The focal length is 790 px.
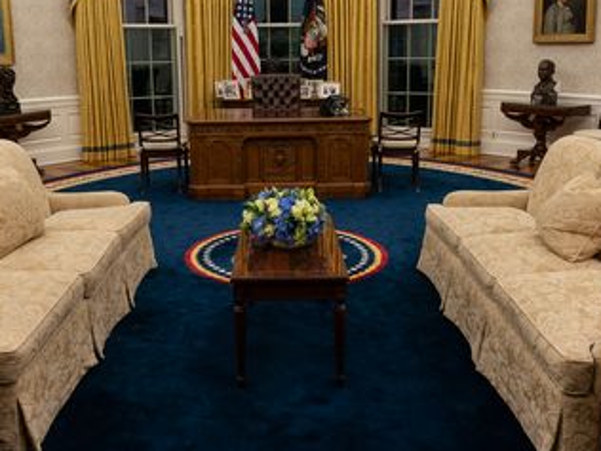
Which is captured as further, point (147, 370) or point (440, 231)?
point (440, 231)

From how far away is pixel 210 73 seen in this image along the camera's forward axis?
9195 millimetres

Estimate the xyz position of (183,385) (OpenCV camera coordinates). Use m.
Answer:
(-0.49, 0.67, 3.27)

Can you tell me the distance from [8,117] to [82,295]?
15.8 ft

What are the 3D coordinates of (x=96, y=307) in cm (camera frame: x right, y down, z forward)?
(-92, 37, 352)

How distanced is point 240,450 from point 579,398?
1.16 metres

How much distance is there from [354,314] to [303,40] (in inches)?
220

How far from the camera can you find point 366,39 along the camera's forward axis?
920 centimetres

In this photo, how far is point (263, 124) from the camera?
22.5 ft

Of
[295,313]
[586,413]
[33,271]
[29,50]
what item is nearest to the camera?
[586,413]

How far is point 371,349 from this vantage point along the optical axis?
364cm

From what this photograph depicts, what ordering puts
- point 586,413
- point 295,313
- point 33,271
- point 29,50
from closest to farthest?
point 586,413 < point 33,271 < point 295,313 < point 29,50

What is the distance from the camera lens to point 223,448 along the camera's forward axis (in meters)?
2.79

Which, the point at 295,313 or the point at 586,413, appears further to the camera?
the point at 295,313

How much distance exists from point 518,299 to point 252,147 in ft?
13.7

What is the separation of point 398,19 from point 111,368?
7045 mm

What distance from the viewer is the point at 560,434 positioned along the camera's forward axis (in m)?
2.55

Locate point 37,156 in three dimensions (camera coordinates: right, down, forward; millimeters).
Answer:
(-2888, -747, 8580)

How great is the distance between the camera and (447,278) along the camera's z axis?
13.3ft

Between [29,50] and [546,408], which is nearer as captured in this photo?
[546,408]

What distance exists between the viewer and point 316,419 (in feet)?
9.82

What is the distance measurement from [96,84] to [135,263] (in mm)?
4867

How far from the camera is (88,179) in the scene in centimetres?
788
